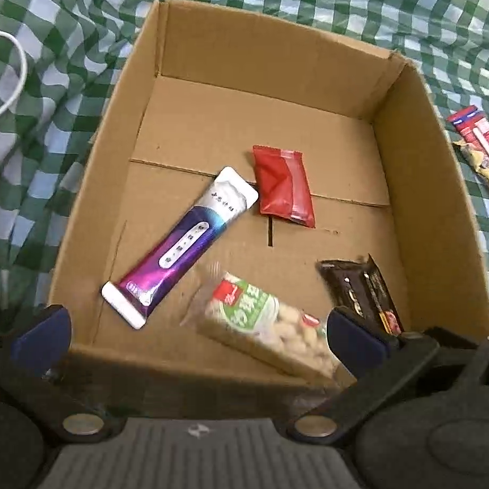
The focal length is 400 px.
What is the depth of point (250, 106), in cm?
41.9
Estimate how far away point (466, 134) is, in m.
0.49
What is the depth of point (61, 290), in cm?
19.3
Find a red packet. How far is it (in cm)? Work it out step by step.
Pixel: (279, 169)
Edges: (258, 190), (307, 183)
Size in the image = sqrt((307 - 258)**2 + (190 - 183)**2) = 49 px
Actual size ~ 4.6 cm
Depth = focal length * actual size / size in the image = 400 * 4.6 / 49 = 37.6 cm
